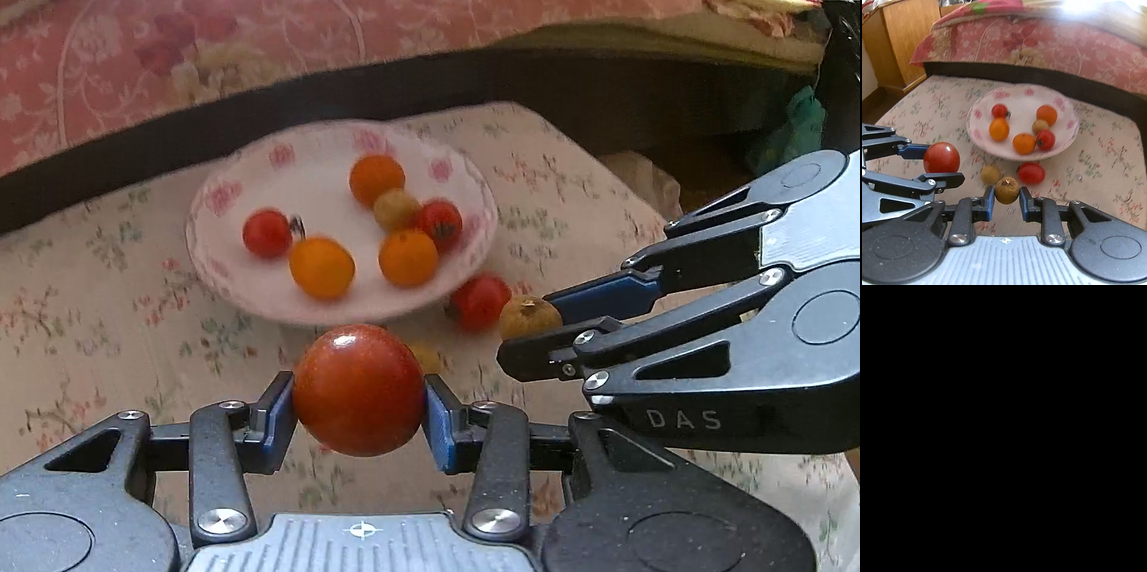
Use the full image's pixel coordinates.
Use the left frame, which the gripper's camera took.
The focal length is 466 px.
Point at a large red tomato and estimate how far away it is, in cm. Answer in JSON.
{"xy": [359, 396], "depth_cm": 12.6}
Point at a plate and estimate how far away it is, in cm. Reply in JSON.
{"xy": [463, 181], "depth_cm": 28.9}
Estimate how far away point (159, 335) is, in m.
0.245
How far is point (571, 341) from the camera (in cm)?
14.4
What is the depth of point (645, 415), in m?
0.094
